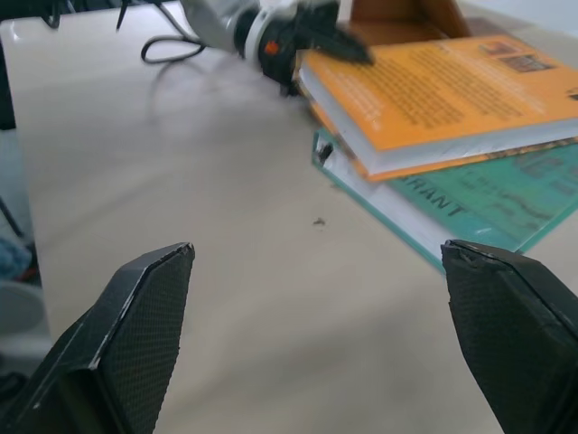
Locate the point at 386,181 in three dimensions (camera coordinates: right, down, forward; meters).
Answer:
(0.070, -0.024, 0.243)

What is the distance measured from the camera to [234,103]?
0.374m

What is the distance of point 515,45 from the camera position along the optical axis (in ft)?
1.152

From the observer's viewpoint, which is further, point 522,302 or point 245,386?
point 245,386

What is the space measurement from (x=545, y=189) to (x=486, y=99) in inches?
3.21

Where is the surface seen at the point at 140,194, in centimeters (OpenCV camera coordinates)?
(-11.0, -1.7, 27.0)

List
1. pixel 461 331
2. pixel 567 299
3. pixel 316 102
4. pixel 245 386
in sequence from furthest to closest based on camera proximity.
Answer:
1. pixel 316 102
2. pixel 245 386
3. pixel 461 331
4. pixel 567 299

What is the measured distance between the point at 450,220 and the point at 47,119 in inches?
14.77

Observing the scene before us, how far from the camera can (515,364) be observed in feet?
0.218

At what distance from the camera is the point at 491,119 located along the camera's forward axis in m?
0.250

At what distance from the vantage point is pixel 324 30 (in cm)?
31.3

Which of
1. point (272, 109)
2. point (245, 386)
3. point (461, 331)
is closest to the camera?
point (461, 331)

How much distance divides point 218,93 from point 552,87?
1.022 feet

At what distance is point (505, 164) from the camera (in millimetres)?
259

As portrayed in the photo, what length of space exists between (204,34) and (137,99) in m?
0.101

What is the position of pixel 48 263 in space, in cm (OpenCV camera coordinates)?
(-15.2, 3.0, 22.5)

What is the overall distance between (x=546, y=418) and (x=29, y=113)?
449mm

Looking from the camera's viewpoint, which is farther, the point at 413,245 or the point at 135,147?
the point at 135,147

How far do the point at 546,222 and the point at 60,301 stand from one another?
298mm

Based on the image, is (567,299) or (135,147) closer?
(567,299)

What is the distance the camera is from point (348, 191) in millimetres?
277

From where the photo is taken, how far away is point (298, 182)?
287mm

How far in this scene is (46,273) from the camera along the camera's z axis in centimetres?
22.0
